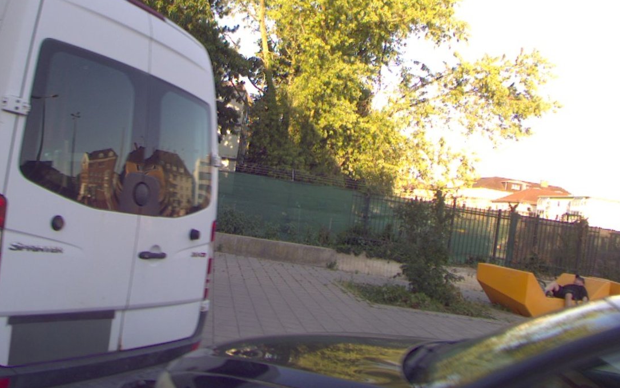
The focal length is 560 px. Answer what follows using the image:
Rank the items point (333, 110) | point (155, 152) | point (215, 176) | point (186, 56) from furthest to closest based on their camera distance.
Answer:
point (333, 110) → point (215, 176) → point (186, 56) → point (155, 152)

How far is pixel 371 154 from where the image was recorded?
30.6 metres

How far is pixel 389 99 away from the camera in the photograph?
29881mm

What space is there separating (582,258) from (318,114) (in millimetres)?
14052

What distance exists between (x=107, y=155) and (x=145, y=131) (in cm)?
156

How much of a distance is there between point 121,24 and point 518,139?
3220 centimetres

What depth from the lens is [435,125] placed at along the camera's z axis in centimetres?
3302

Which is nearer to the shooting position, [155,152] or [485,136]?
[155,152]

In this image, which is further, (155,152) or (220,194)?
(220,194)

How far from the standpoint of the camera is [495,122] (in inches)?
1292

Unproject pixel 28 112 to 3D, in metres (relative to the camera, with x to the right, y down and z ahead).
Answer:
(-1.35, -0.38, 2.57)

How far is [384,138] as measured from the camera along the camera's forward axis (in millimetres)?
29969

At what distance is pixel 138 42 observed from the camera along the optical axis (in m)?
3.24

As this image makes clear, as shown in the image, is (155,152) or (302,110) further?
(302,110)

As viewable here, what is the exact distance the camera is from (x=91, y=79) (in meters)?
4.64

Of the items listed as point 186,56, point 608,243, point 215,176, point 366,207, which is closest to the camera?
point 186,56

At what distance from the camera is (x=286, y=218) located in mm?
18002

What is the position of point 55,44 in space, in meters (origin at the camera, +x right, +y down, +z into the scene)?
(-1.29, -0.73, 2.73)

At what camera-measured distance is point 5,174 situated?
8.31 feet

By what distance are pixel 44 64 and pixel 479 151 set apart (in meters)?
30.6

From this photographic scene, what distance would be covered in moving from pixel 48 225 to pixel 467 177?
3027 centimetres

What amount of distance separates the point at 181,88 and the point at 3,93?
1.18m

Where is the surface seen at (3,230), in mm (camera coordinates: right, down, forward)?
(-1445, 166, 2512)
